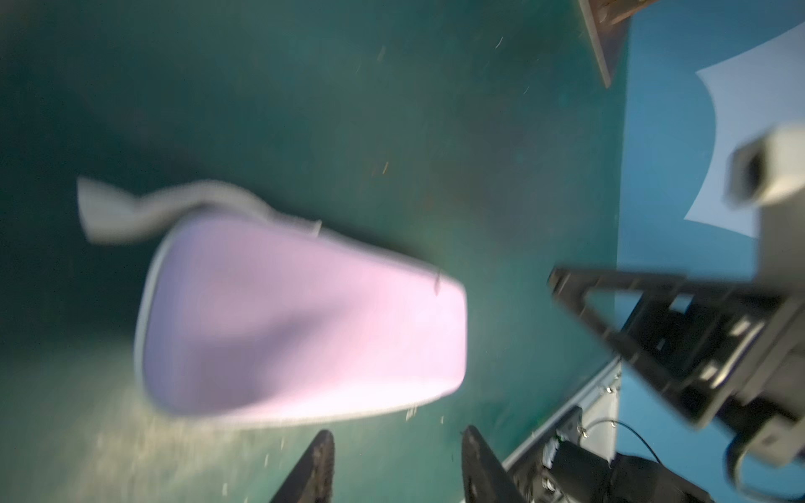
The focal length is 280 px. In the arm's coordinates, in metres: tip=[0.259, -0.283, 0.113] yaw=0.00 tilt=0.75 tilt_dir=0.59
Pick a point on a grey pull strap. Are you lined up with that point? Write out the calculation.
Grey pull strap: pixel (114, 212)
Spot straight below the gripper: (332, 371)
Gap right in the image: about -0.077 m
Gap up in the image: about 0.071 m
Image right, in the arm's axes = (cos(yaw), sin(yaw)) = (cos(0.00), sin(0.00)) = (1.000, 0.000)
Image up, in the arm's axes = (-sin(yaw), cos(yaw)) = (0.000, 1.000)
Move = gap right * image right + gap up * image up = -0.077 * (1.000, 0.000) + 0.071 * (0.000, 1.000) = (-0.077, 0.071) m
Target = tip + move = (0.259, -0.283) + (-0.077, 0.071) = (0.182, -0.212) m
Distance to move = sqrt((-0.077)^2 + 0.071^2) = 0.105 m
Lined up (within 0.02 m)? 0.105 >= 0.02, so no
